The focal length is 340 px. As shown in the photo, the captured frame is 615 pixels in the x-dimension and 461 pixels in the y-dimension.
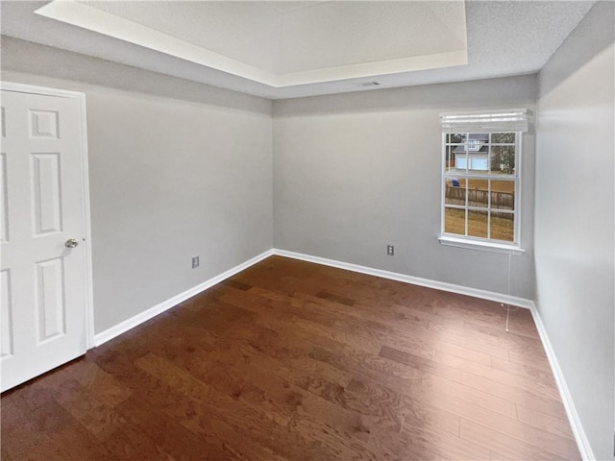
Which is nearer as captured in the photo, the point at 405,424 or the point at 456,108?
the point at 405,424

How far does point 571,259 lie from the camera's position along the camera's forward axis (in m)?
2.08

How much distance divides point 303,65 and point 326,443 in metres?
3.38

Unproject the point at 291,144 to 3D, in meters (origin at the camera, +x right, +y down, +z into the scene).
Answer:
(-0.22, -1.19, 4.76)

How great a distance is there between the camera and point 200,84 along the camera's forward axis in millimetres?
3566

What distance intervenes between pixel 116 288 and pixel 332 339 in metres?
1.90

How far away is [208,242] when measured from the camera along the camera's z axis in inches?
155

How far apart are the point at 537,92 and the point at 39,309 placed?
14.7ft

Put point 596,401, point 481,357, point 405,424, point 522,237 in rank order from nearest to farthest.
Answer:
1. point 596,401
2. point 405,424
3. point 481,357
4. point 522,237

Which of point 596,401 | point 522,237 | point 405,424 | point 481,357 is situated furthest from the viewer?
point 522,237

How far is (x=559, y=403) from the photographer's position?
2146mm

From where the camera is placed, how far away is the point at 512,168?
3477 mm

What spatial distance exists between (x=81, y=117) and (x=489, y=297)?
4094 millimetres

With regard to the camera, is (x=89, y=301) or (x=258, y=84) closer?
(x=89, y=301)

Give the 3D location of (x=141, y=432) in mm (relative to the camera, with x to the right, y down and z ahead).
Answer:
(-940, 1147, 1955)

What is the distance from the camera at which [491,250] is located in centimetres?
361

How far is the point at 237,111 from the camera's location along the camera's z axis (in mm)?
4148

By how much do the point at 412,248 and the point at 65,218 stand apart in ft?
11.2

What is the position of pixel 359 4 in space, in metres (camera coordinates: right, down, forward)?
(0.42, -1.80, 2.74)

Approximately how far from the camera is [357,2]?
2721mm

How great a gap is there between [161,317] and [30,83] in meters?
2.12

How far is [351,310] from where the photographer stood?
3457mm
